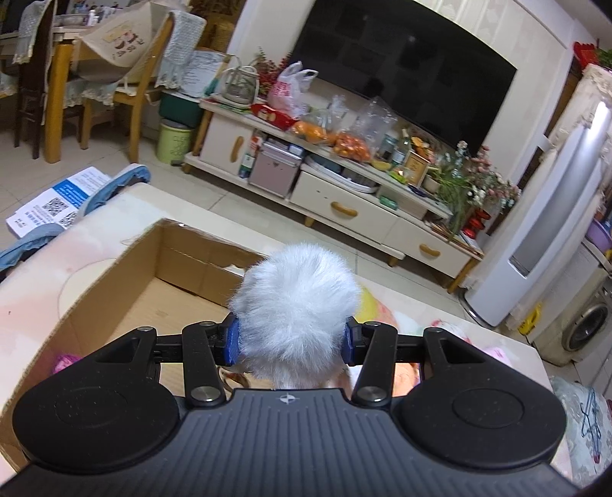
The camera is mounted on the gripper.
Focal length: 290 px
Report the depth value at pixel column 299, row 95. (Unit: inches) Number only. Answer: 46.4
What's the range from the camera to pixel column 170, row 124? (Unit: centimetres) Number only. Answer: 130.5
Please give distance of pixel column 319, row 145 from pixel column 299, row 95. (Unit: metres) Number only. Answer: 0.273
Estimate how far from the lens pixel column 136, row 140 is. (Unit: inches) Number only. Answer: 48.3
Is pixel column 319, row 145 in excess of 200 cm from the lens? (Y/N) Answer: N
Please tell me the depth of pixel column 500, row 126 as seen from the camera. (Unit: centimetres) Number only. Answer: 115.3
